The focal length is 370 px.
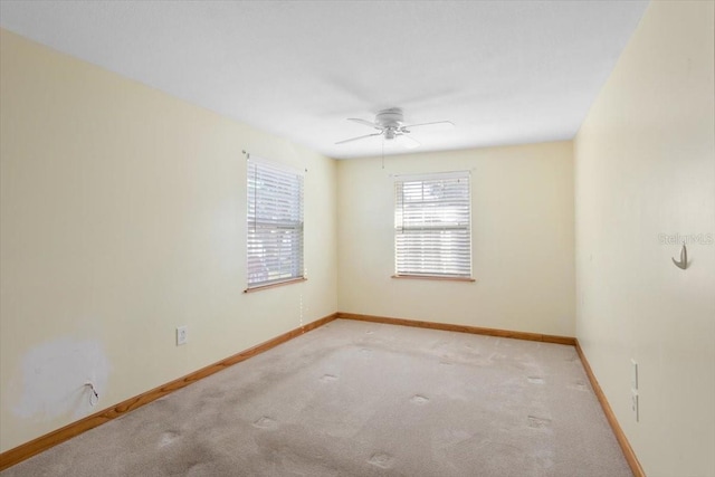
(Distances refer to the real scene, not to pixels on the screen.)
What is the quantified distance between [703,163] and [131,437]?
302cm

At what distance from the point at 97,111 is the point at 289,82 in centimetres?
124

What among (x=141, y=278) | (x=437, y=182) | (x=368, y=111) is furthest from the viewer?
(x=437, y=182)

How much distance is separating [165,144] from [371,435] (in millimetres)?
2516

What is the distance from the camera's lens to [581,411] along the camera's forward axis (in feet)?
8.21

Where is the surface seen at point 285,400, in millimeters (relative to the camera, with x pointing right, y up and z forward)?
(-522, -1174, 2705)

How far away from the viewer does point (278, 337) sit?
405 centimetres

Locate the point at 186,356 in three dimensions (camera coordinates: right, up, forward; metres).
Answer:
(-1.38, -0.95, 3.01)

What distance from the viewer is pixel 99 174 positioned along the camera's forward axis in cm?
240

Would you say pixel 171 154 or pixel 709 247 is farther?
pixel 171 154

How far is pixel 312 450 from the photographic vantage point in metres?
2.08

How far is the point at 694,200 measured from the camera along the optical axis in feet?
4.14

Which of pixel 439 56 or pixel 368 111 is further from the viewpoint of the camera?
pixel 368 111

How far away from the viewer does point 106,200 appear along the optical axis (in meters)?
2.44

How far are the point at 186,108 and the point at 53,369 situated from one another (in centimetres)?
202

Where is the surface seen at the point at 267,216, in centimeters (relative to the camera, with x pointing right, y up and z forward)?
(-95, 24, 395)

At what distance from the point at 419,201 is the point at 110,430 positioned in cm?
380

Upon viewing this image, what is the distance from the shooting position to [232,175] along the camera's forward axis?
3482mm

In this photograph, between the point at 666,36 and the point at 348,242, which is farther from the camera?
the point at 348,242

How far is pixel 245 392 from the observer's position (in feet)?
9.30

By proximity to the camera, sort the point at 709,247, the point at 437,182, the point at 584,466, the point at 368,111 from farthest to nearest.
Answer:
the point at 437,182, the point at 368,111, the point at 584,466, the point at 709,247

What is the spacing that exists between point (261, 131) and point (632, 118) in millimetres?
3070

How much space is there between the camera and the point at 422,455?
204cm
